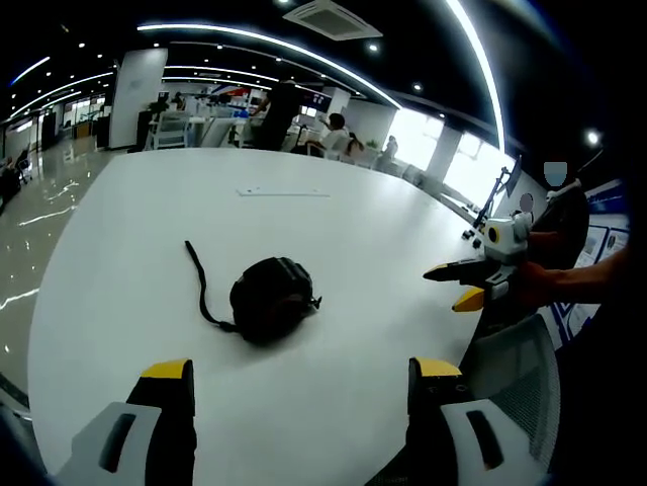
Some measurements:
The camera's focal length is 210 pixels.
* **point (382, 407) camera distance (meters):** 0.192
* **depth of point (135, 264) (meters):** 0.242
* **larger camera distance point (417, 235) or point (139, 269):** point (417, 235)
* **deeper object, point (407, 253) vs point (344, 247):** point (407, 253)
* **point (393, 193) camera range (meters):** 1.072
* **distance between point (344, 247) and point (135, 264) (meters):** 0.388
